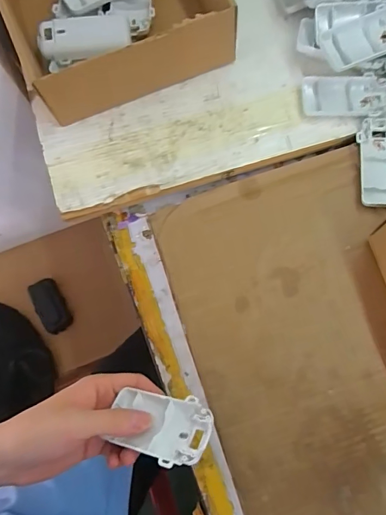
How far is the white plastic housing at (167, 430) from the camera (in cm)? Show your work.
Edge pixels: (111, 407), (211, 433)
Actual span ≈ 8.3 cm
Apparent span = √((211 − 111)² + (433 − 407)²) = 103 px
Focal length ≈ 400 px
Depth = focal length × actual span / apparent span = 400 × 8.3 / 103 = 32.2 cm
